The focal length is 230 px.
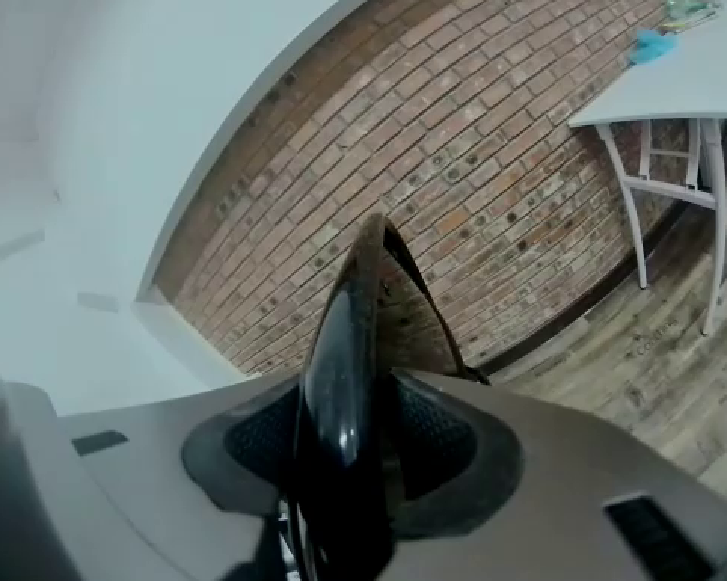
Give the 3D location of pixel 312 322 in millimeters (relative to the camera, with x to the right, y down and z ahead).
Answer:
(-208, 134, 930)

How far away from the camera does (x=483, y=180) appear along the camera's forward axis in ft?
1.969

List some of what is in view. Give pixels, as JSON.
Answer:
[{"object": "folding chair", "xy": [680, 190]}]

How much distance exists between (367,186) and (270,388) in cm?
67.2

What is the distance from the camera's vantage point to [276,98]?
53.0 cm

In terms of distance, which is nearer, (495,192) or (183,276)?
(495,192)

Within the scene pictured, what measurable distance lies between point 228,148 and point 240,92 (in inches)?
9.90

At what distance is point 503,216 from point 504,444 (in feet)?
2.537

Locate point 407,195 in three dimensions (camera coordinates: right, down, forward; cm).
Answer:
(14.0, -28.9, 65.0)

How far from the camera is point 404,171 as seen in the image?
616 millimetres

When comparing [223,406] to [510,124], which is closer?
[223,406]

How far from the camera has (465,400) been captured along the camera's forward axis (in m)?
0.076

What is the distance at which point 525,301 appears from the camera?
784 millimetres

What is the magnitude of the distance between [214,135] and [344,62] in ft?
1.454

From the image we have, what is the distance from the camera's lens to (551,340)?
32.74 inches

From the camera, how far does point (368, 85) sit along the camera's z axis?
1.634ft

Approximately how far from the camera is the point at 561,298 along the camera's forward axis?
76.2 centimetres

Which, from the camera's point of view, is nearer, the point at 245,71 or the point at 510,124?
the point at 245,71
